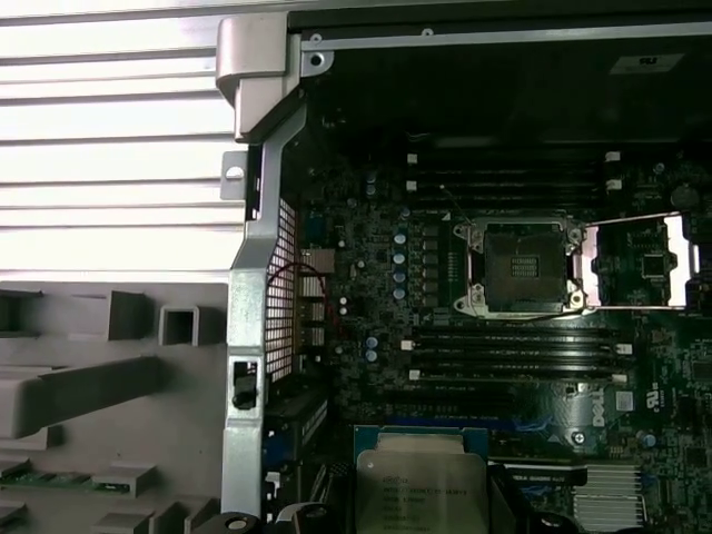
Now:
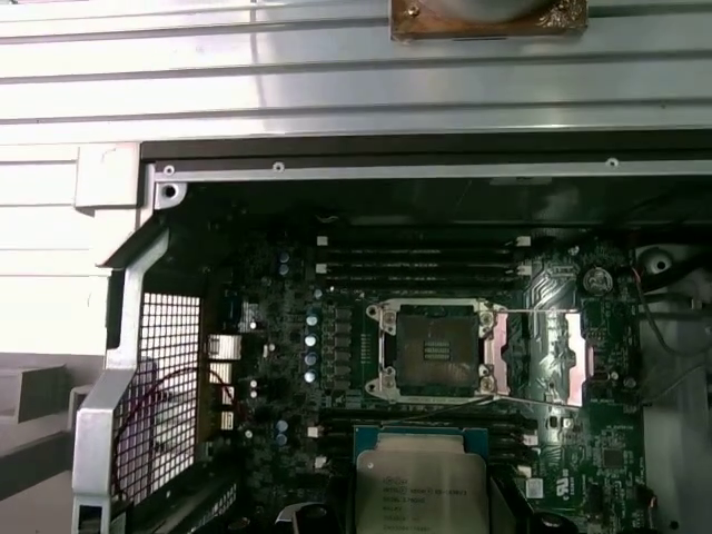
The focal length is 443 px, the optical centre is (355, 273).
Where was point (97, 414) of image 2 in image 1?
[249, 273]
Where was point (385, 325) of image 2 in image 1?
[473, 243]
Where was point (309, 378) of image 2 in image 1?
[398, 296]
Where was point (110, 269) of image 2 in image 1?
[247, 145]
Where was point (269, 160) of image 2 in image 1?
[417, 27]
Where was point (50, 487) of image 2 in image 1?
[133, 409]
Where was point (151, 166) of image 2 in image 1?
[297, 36]
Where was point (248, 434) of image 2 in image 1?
[339, 350]
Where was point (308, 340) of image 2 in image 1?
[397, 259]
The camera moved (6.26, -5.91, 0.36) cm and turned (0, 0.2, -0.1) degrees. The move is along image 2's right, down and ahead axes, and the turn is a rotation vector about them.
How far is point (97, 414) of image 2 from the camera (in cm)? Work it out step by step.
Match in image 1: (249, 273)
Lens distortion: small
Without the rotation = (249, 273) rotated by (0, -0.2, 0.1) degrees = (247, 273)
Shift in x = 247 - 97 = 150 px
Pixels from centre = 247 - 355 = -108 px
Depth = (focal length * move right - pixels from centre * move ahead) / shift = (443 * 6.26 - (-108) * 0.36) / 150 = (2773.18 - (-38.88)) / 150 = 2812.06 / 150 = 18.7 cm
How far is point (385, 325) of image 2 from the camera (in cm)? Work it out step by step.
Match in image 1: (473, 243)
Lens distortion: small
Without the rotation = (473, 243) rotated by (0, -0.2, 0.1) degrees = (471, 243)
Shift in x = 471 - 385 = 86 px
Pixels from centre = 471 - 355 = 116 px
Depth = (focal length * move right - pixels from centre * move ahead) / shift = (443 * 6.26 - 116 * 0.36) / 86 = (2773.18 - 41.76) / 86 = 2731.42 / 86 = 31.8 cm
